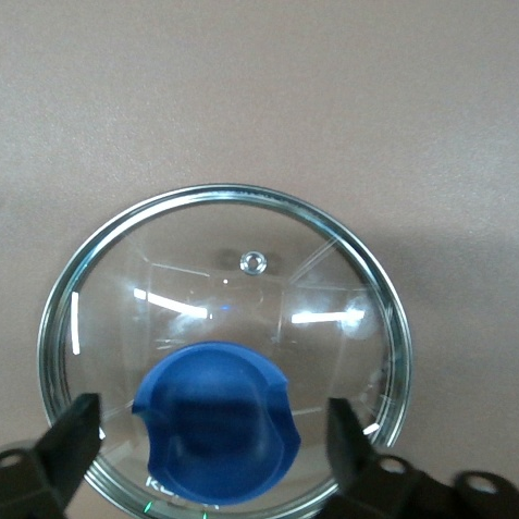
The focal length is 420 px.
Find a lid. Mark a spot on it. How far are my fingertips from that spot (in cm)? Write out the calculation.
Where the fingertips would meet: pixel (214, 425), depth ≈ 16.4 cm
Lid: pixel (243, 269), depth ≈ 19.6 cm
Forward = object depth − fingertip depth = 19.6 − 16.4 = 3.2 cm
Right of the fingertips ≈ 1.2 cm
Down from the fingertips ≈ -6.1 cm
Distance = √(forward² + right² + down²) = √(3.2² + 1.2² + (-6.1)²) = 7.0 cm
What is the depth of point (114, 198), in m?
0.19
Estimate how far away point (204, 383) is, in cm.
14.4
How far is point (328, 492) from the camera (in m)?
0.21
